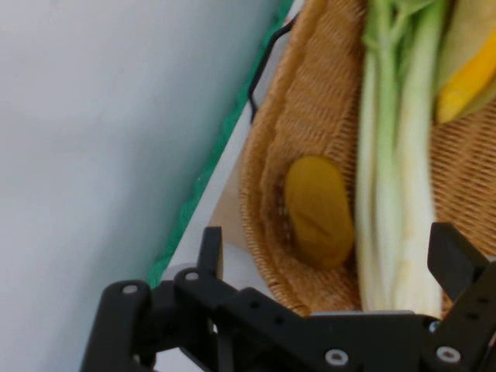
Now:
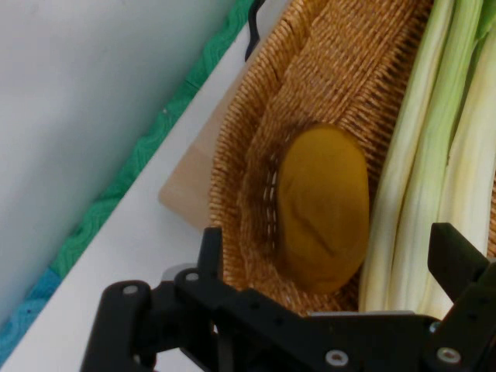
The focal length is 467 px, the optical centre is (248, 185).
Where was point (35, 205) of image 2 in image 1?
[109, 270]
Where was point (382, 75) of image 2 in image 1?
[346, 117]
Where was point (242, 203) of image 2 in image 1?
[264, 216]
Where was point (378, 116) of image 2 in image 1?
[349, 144]
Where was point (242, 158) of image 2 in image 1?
[258, 185]
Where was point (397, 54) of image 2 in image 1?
[353, 101]
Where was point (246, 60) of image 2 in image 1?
[251, 123]
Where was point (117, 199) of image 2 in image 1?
[171, 257]
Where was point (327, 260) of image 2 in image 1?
[326, 241]
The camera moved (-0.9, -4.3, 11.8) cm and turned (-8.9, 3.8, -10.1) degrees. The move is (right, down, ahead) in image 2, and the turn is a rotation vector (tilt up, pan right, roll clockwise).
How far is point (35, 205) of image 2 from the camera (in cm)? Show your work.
In image 1: (109, 270)
Lens distortion: small
Corrected for the turn = (109, 270) rotated by (8.9, -3.8, 10.1) degrees = (70, 169)
Disparity in y = 169 - 205 = -36 px
Pixels from centre = 169 - 185 = -16 px
Depth = (focal length · move down - pixels from centre · move ahead) / disparity = (467 · (-4.3) - (-16) · 11.8) / (-36) = (-2008.1 - (-188.8)) / (-36) = -1819.3 / (-36) = 50.5 cm
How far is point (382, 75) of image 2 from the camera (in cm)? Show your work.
In image 1: (346, 117)
Lens distortion: small
Corrected for the turn = (346, 117) rotated by (8.9, -3.8, 10.1) degrees = (334, 59)
Disparity in x = 334 - 382 = -48 px
Pixels from centre = 334 - 248 = 86 px
Depth = (focal length · move right - pixels from centre · move ahead) / disparity = (467 · (-0.9) - 86 · 11.8) / (-48) = (-420.3 - 1014.8) / (-48) = -1435.1 / (-48) = 29.9 cm
